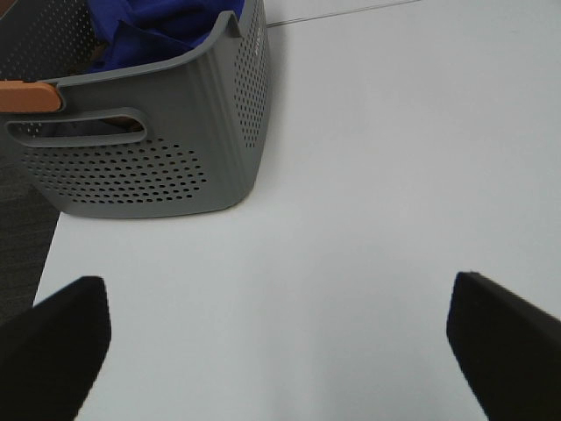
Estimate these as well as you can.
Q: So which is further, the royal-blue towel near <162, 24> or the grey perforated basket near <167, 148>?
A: royal-blue towel
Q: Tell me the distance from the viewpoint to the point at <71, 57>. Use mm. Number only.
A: 559
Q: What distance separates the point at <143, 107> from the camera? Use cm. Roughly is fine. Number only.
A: 34
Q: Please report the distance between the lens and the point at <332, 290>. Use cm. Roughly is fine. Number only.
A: 39
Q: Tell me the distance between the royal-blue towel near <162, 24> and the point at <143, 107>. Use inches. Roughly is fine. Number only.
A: 11
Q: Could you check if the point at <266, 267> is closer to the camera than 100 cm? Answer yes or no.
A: Yes
